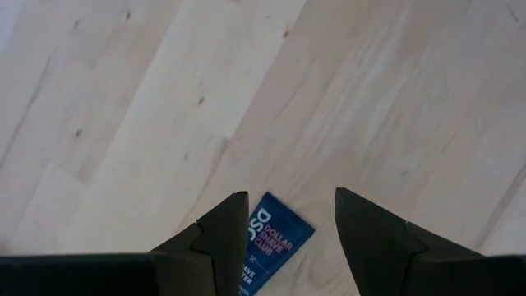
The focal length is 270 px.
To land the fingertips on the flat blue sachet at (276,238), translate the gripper zero centimetres to the left, seven centimetres down and seven centimetres forward.
